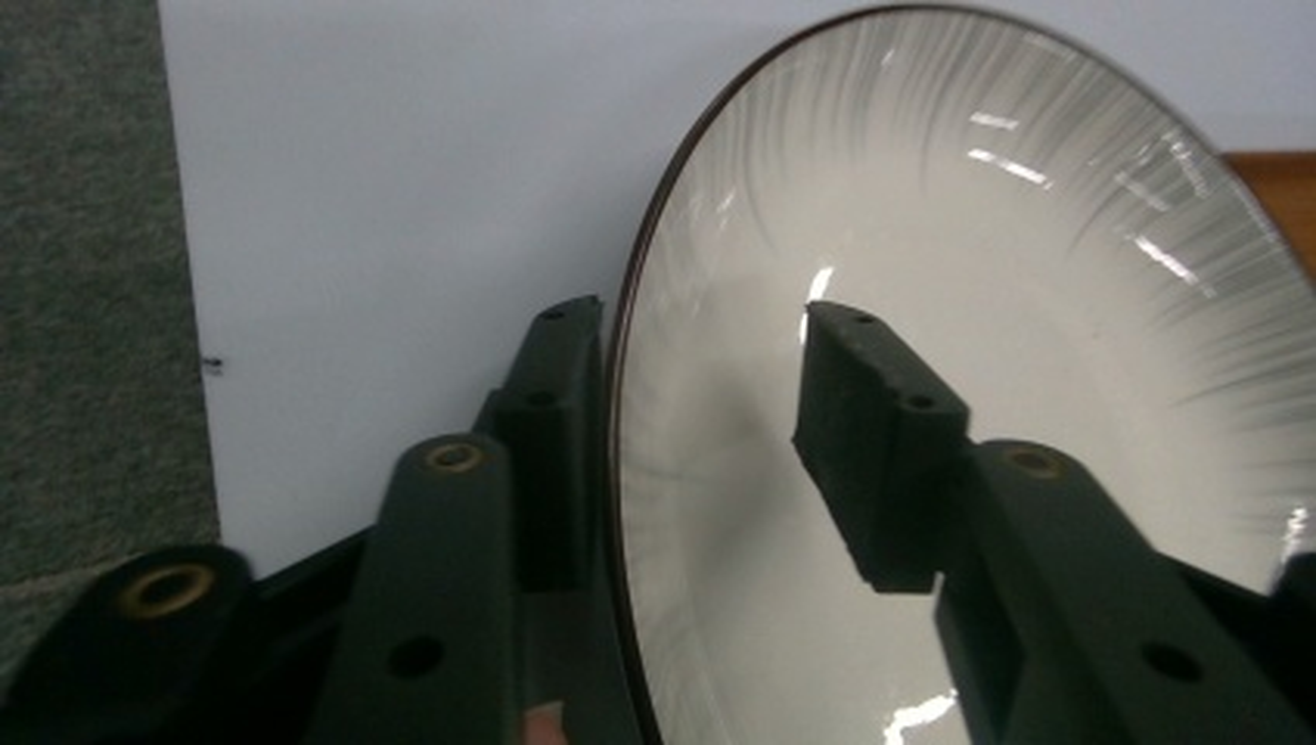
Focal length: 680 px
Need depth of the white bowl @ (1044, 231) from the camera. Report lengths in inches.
6.0
